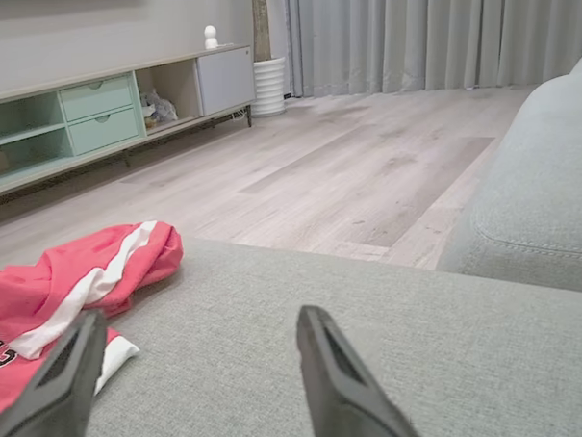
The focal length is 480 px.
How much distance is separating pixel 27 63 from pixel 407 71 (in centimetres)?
261.0

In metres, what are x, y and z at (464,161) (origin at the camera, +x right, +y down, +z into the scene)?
(0.645, -0.208, 2.012)

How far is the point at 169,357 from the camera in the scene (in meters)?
0.30

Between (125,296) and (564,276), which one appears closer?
(125,296)

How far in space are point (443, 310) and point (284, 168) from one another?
188.0cm

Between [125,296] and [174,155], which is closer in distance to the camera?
[125,296]

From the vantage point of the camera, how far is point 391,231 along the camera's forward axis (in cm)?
143.8

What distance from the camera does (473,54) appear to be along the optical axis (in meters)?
3.56

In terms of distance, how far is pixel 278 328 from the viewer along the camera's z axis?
324 mm

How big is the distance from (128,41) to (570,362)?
2.88m

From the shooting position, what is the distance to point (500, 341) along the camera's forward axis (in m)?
0.30

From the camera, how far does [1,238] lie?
1.68 m

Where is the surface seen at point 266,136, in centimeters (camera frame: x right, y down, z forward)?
(-15.2, -47.9, 291.0)

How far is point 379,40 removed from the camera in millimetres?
3806

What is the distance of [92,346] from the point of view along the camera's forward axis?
0.298 feet

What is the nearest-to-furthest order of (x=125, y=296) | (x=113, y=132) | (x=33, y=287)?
1. (x=33, y=287)
2. (x=125, y=296)
3. (x=113, y=132)

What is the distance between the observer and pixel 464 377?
26.6 cm

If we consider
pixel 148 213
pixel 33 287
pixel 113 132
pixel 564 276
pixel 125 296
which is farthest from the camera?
pixel 113 132

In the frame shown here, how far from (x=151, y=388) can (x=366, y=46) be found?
3.89 metres

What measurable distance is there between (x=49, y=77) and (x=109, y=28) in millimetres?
487

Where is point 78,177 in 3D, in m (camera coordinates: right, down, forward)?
(-1.135, -0.232, 2.437)

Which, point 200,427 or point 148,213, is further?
point 148,213

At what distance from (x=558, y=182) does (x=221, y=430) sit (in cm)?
54.4
